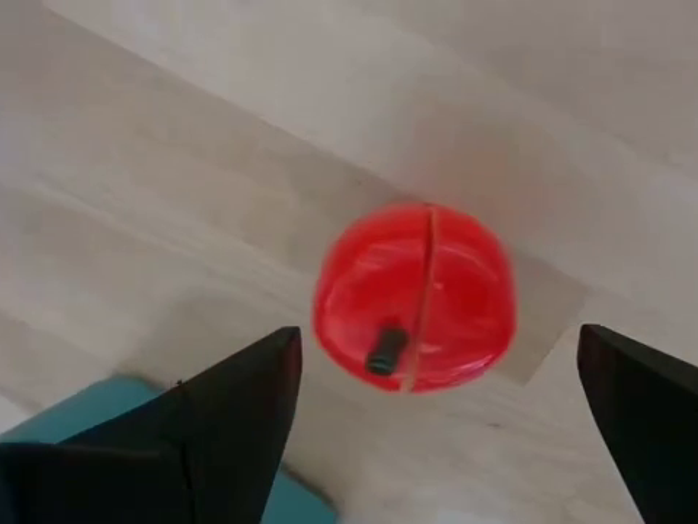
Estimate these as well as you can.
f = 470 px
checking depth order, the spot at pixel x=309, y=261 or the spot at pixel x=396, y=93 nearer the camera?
spot at pixel x=396, y=93

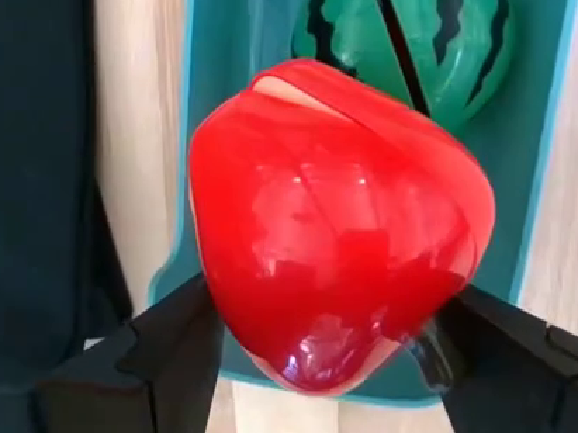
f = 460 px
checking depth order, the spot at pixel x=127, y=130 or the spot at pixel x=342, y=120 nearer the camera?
spot at pixel x=342, y=120

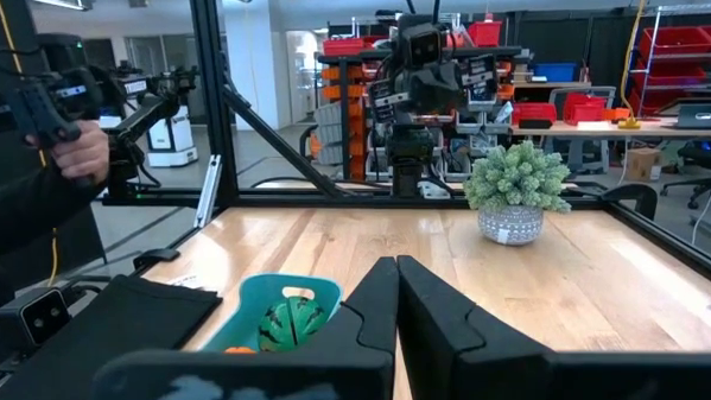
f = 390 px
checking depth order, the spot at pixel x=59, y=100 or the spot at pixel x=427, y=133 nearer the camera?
spot at pixel x=59, y=100

